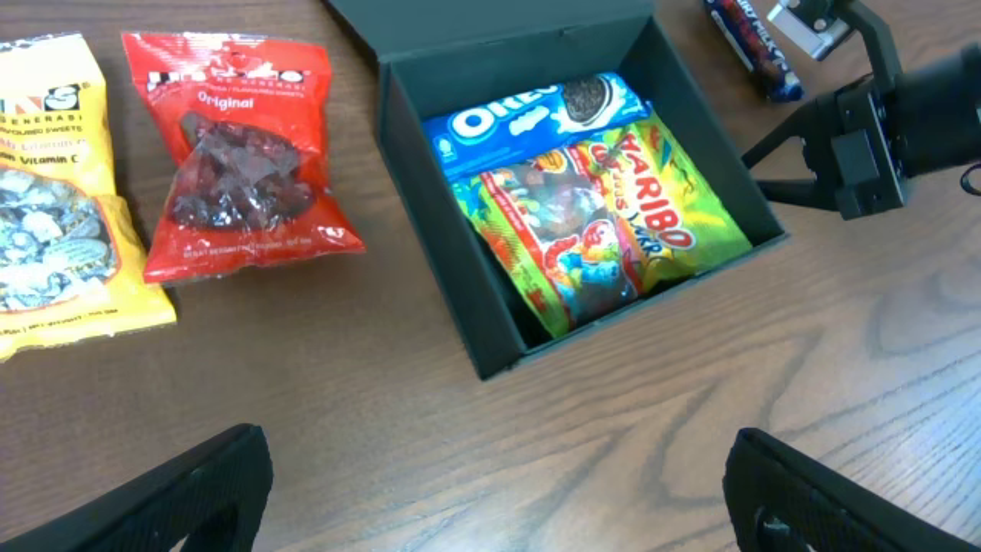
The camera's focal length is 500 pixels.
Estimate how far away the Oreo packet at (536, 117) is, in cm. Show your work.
True size: about 4.1 cm
Opposite edges: (529, 93), (546, 150)
Size in the image = sqrt((546 - 529)^2 + (150 - 93)^2) = 59 px
Depth = focal length * true size / size in the image = 500 * 4.1 / 59 = 34.7 cm
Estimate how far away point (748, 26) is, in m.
0.450
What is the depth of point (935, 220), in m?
0.470
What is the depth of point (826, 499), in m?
0.067
